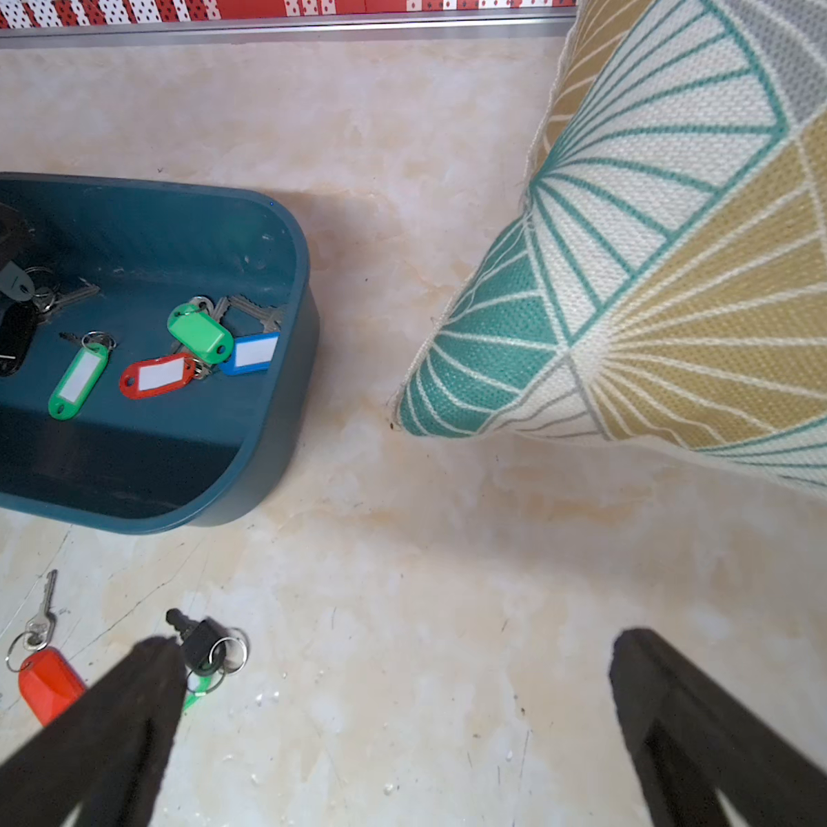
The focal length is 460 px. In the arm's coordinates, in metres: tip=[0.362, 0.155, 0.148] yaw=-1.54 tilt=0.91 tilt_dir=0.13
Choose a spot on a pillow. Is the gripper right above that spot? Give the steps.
Pillow: pixel (758, 285)
Where the gripper would land: (429, 654)
Offset right in the image: about 0.101 m
Offset up in the image: about 0.090 m
Image right, in the arm's axes = (cos(yaw), sin(yaw)) = (cos(-1.54), sin(-1.54)) = (0.031, -1.000)
Image up, in the arm's axes = (-sin(yaw), cos(yaw)) = (1.000, 0.031)
Move = offset right * image right + offset up * image up = 0.101 * (0.031, -1.000) + 0.090 * (1.000, 0.031) = (0.093, -0.098) m
Goal = tip + move = (0.362, 0.155) + (0.093, -0.098) = (0.455, 0.057) m
Distance to move = sqrt(0.093^2 + (-0.098)^2) = 0.135 m
Lined up (within 0.02 m)? 0.135 >= 0.02, so no
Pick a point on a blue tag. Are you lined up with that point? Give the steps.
Blue tag: pixel (253, 351)
Where the gripper would land: (429, 654)
Offset right in the image: about -0.100 m
Offset up in the image: about 0.151 m
Image right, in the arm's axes = (cos(yaw), sin(yaw)) = (cos(-1.54), sin(-1.54)) = (0.031, -1.000)
Image up, in the arm's axes = (-sin(yaw), cos(yaw)) = (1.000, 0.031)
Move = offset right * image right + offset up * image up = -0.100 * (0.031, -1.000) + 0.151 * (1.000, 0.031) = (0.148, 0.105) m
Goal = tip + move = (0.362, 0.155) + (0.148, 0.105) = (0.510, 0.260) m
Distance to move = sqrt(0.148^2 + 0.105^2) = 0.181 m
Lined up (within 0.02 m)? 0.181 >= 0.02, so no
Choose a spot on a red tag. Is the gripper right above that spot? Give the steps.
Red tag: pixel (151, 377)
Where the gripper would land: (429, 654)
Offset right in the image: about -0.163 m
Offset up in the image: about 0.138 m
Image right, in the arm's axes = (cos(yaw), sin(yaw)) = (cos(-1.54), sin(-1.54)) = (0.031, -1.000)
Image up, in the arm's axes = (-sin(yaw), cos(yaw)) = (1.000, 0.031)
Move = offset right * image right + offset up * image up = -0.163 * (0.031, -1.000) + 0.138 * (1.000, 0.031) = (0.133, 0.167) m
Goal = tip + move = (0.362, 0.155) + (0.133, 0.167) = (0.495, 0.322) m
Distance to move = sqrt(0.133^2 + 0.167^2) = 0.213 m
Lined up (within 0.02 m)? 0.213 >= 0.02, so no
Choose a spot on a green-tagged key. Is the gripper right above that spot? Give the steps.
Green-tagged key: pixel (87, 366)
Where the gripper would land: (429, 654)
Offset right in the image: about -0.208 m
Offset up in the image: about 0.147 m
Image right, in the arm's axes = (cos(yaw), sin(yaw)) = (cos(-1.54), sin(-1.54)) = (0.031, -1.000)
Image up, in the arm's axes = (-sin(yaw), cos(yaw)) = (1.000, 0.031)
Move = offset right * image right + offset up * image up = -0.208 * (0.031, -1.000) + 0.147 * (1.000, 0.031) = (0.141, 0.213) m
Goal = tip + move = (0.362, 0.155) + (0.141, 0.213) = (0.503, 0.368) m
Distance to move = sqrt(0.141^2 + 0.213^2) = 0.255 m
Lined up (within 0.02 m)? 0.255 >= 0.02, so no
